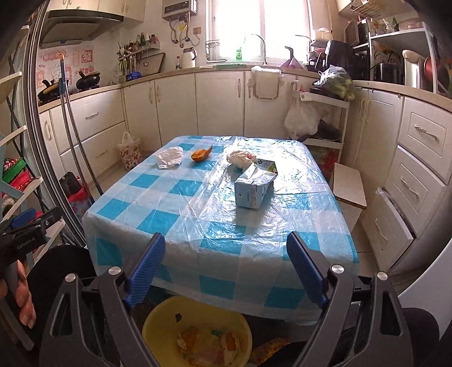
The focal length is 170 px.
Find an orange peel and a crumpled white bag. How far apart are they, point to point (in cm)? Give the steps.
Orange peel: at (201, 153), depth: about 46.8 cm
Crumpled white bag: at (169, 157), depth: about 46.0 cm
Difference across the image: about 9.1 cm
Depth difference = 46.8 - 46.0 = 0.8 cm
Total distance = sqrt(difference across the image^2 + depth difference^2) = sqrt(9.1^2 + 0.8^2) = 9.1 cm
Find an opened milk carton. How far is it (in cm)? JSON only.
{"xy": [254, 186], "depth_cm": 27.1}
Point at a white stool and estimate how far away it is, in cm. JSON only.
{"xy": [349, 185], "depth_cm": 66.4}
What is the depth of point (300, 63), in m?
1.24
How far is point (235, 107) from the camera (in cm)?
118.0
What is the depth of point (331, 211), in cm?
27.4
